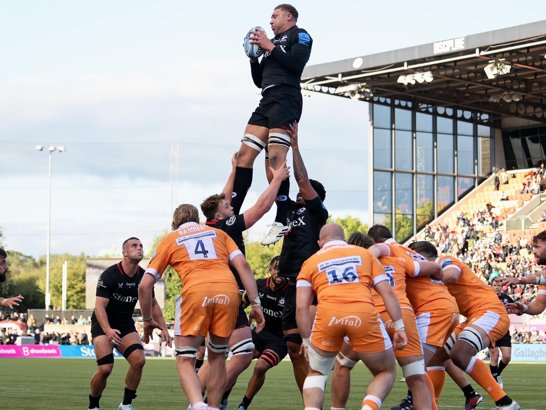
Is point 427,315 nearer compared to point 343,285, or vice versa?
point 343,285

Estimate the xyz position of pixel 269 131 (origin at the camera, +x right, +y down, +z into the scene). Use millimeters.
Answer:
(-33, -779, 8478)

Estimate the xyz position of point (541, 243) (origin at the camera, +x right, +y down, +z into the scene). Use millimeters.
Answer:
(3177, 450, 9460)

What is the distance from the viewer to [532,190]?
138ft

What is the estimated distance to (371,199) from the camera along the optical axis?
42.1 m

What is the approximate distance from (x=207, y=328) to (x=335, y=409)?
1391 mm

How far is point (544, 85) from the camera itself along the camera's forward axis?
4039 cm

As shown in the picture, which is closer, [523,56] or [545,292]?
[545,292]

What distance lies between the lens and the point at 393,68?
36358 mm

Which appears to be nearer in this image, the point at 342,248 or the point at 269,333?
the point at 342,248

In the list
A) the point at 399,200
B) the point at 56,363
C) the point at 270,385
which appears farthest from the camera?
the point at 399,200

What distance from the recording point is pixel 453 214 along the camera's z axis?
43.8 meters

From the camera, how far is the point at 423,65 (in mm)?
35527

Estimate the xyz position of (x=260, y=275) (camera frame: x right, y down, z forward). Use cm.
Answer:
(-105, 612, 6990)

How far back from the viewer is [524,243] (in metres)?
36.8

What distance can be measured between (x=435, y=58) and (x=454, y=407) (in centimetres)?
2661

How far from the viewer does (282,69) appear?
27.6ft

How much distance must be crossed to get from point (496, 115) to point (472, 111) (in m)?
1.73

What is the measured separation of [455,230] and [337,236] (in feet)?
117

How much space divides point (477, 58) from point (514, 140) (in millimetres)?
12142

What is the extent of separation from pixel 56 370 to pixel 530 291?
19.3 m

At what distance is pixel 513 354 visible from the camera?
1112 inches

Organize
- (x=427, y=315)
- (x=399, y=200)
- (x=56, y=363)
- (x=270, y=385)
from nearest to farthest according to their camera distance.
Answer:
(x=427, y=315), (x=270, y=385), (x=56, y=363), (x=399, y=200)
